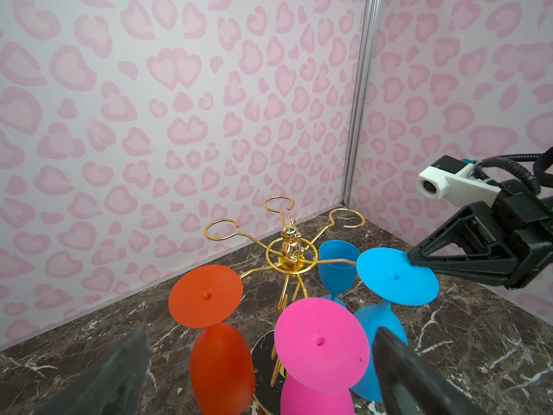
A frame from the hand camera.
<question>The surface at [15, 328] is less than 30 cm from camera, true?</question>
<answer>no</answer>
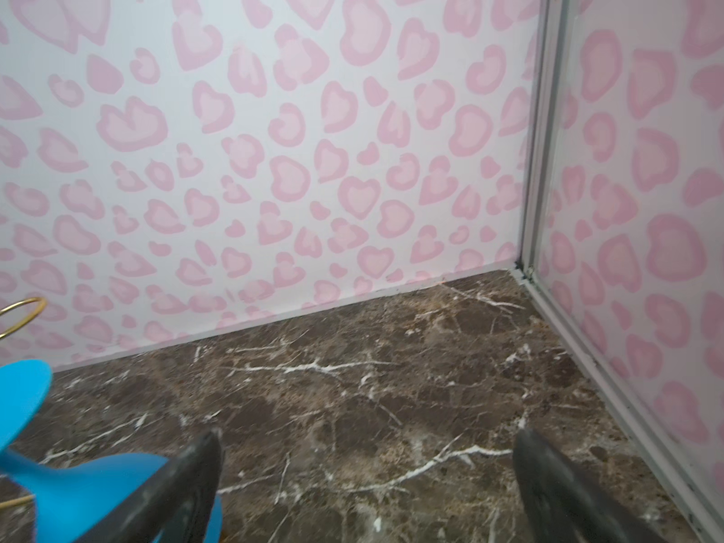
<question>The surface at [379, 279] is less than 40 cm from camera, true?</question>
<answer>no</answer>
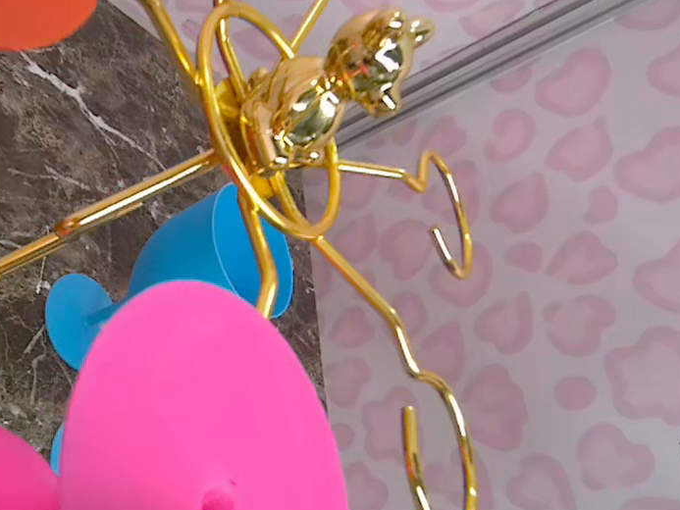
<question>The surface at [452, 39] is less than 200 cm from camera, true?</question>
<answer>yes</answer>
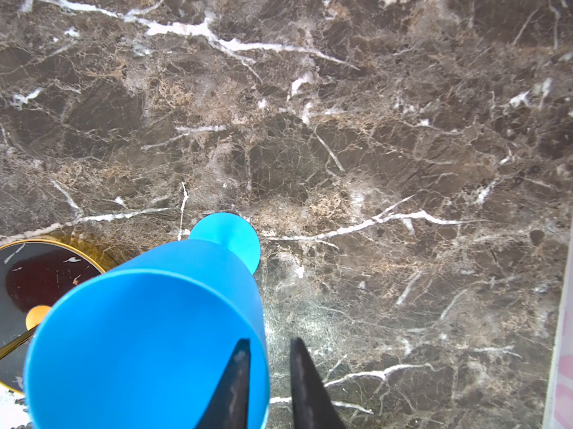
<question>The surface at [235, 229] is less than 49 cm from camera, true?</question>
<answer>yes</answer>
